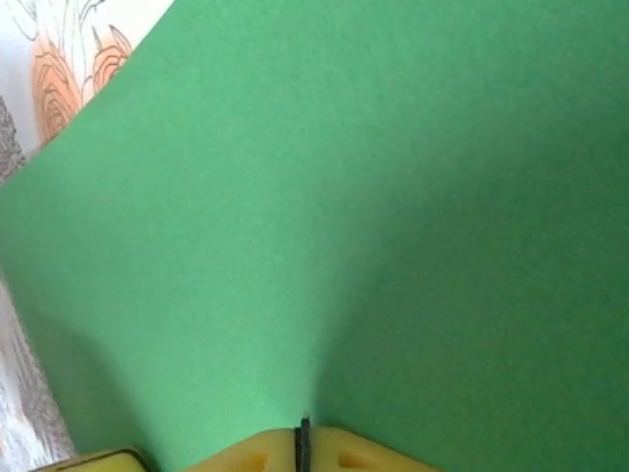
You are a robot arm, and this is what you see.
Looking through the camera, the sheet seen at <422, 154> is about 66 mm away.
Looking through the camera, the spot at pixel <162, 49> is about 103 mm away.
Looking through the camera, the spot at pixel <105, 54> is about 122 mm away.
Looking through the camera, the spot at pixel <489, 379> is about 67 mm away.
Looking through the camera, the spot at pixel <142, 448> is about 171 mm away.
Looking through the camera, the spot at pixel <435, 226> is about 67 mm away.
